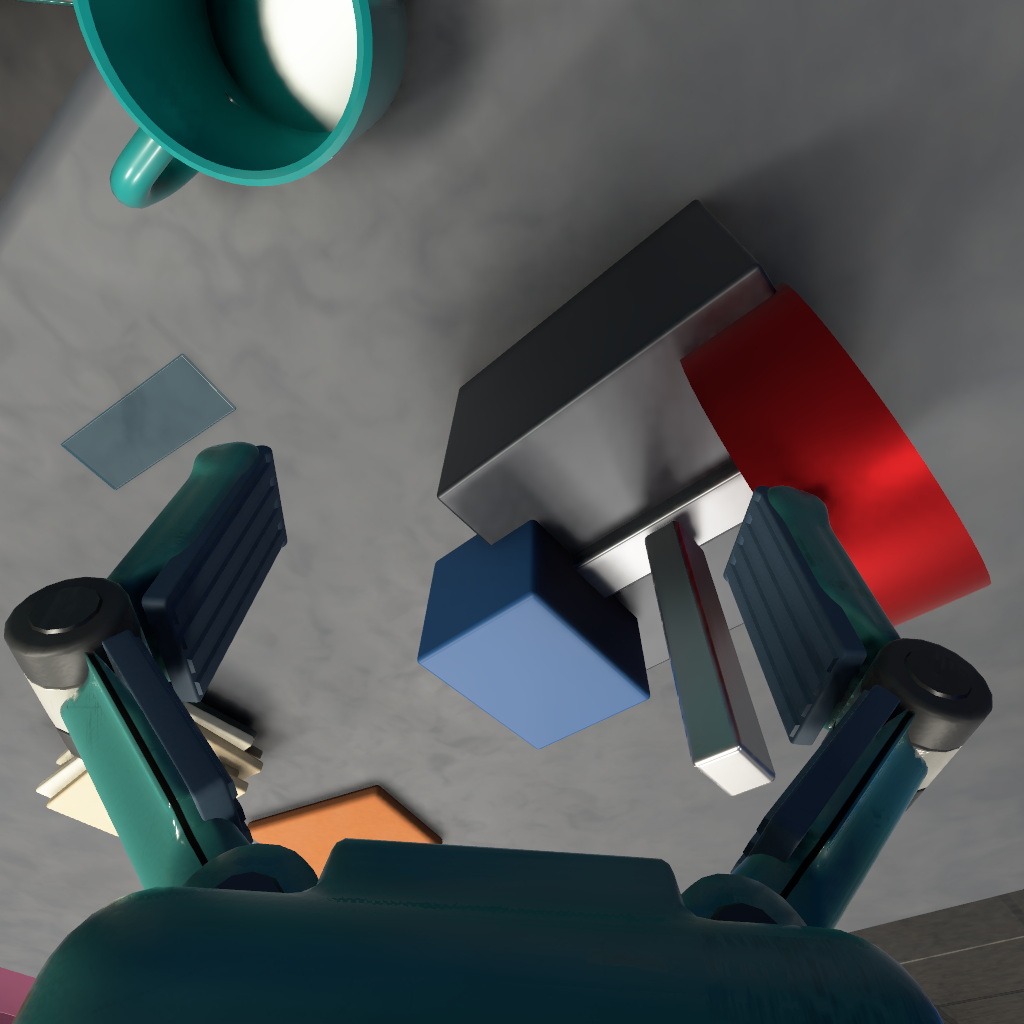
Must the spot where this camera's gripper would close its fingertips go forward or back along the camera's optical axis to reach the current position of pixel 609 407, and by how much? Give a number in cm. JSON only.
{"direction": "forward", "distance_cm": 7.5}

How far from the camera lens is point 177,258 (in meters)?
0.275

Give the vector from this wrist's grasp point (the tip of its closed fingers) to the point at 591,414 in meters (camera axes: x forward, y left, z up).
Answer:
(0.077, -0.026, 0.032)

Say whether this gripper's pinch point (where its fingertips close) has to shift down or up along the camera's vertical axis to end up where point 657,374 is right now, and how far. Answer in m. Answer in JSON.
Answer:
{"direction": "up", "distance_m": 0.043}

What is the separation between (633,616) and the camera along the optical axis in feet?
0.877

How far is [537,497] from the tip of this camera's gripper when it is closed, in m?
0.098

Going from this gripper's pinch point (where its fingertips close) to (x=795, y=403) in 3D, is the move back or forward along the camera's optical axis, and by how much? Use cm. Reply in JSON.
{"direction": "forward", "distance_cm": 2.7}

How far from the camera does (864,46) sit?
22.5cm

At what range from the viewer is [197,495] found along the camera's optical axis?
0.112 m

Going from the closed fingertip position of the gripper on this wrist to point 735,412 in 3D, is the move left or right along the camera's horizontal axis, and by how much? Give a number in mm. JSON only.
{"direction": "right", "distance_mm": 60}

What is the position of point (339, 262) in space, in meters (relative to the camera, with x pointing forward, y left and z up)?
(0.274, 0.073, 0.106)

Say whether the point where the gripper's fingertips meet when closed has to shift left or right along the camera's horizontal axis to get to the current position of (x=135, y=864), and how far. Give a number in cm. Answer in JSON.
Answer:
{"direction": "left", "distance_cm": 4.3}

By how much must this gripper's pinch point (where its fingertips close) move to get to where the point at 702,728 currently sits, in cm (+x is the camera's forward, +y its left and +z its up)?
(2.7, -4.8, -5.5)

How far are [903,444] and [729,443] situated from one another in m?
0.040

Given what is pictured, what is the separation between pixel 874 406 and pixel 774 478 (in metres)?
0.028

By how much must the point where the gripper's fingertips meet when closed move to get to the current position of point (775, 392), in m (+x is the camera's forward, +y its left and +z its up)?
(0.031, -0.069, 0.031)

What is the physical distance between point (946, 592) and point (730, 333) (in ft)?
0.302

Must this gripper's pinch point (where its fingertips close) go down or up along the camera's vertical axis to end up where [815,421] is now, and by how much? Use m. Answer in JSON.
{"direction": "up", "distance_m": 0.022}

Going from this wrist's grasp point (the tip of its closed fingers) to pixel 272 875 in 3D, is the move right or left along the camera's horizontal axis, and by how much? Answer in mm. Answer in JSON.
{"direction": "left", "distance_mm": 24}

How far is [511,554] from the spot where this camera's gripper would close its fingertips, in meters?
0.098
